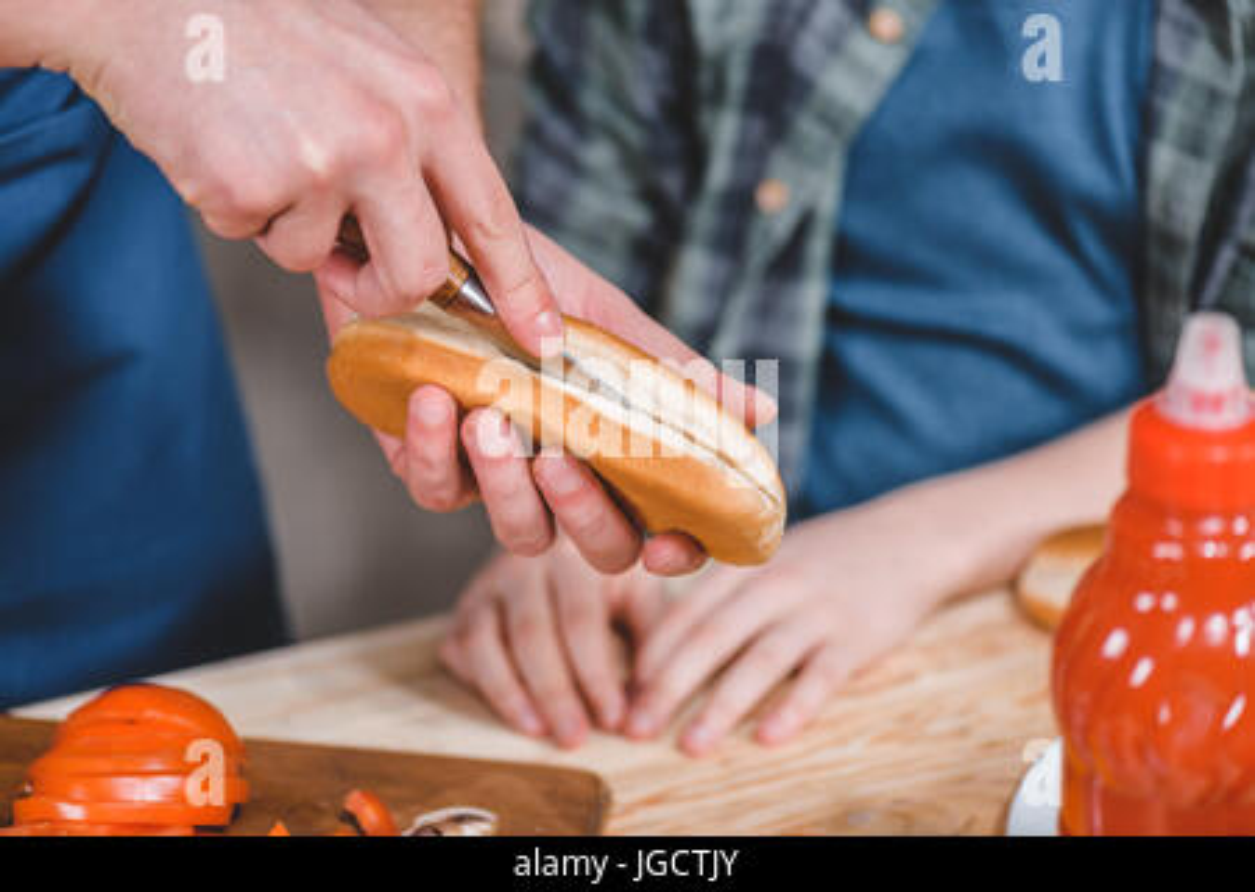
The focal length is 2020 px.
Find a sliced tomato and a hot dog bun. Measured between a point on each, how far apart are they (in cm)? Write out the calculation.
Sliced tomato: pixel (121, 812), depth ≈ 62.6 cm
Hot dog bun: pixel (584, 422), depth ≈ 64.0 cm
Difference across the image ≈ 18.8 cm
Depth difference = 64.0 - 62.6 = 1.4 cm
Total distance = √(difference across the image² + depth difference²) = √(18.8² + 1.4²) = 18.9 cm
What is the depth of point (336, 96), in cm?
56.9
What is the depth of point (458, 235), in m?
0.613
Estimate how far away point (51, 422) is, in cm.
90.5
